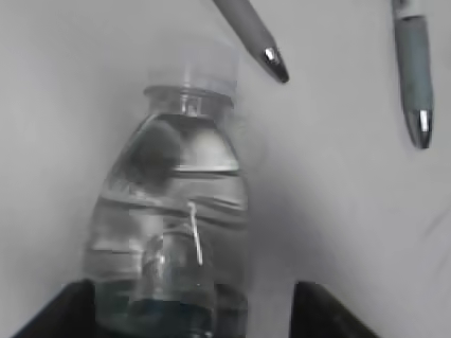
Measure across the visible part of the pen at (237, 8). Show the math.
Real size ≈ 1.1 cm
Edges: (225, 17), (249, 2)
Size in pixels = √((249 - 225)² + (17 - 2)²) = 28 px
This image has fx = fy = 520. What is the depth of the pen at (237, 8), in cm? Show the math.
Depth = focal length × real size / size in pixels = 520 × 1.1 / 28 = 20.4 cm
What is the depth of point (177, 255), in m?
0.162
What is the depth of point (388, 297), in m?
0.220
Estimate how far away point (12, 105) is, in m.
0.203
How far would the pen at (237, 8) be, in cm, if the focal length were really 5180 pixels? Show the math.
Depth = focal length × real size / size in pixels = 5180 × 1.1 / 28 = 203.5 cm
